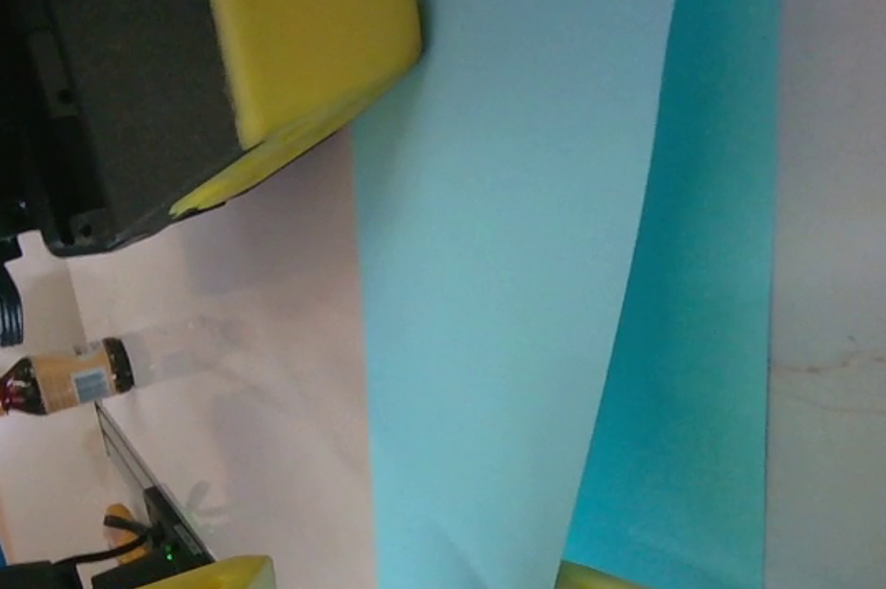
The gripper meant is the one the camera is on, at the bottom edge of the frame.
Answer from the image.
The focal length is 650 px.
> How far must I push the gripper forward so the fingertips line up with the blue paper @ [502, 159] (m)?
0.05 m in the pointing direction.
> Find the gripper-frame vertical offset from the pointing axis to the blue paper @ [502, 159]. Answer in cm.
It's 5 cm up.
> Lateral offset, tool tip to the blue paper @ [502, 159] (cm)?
Probably 2 cm to the right.
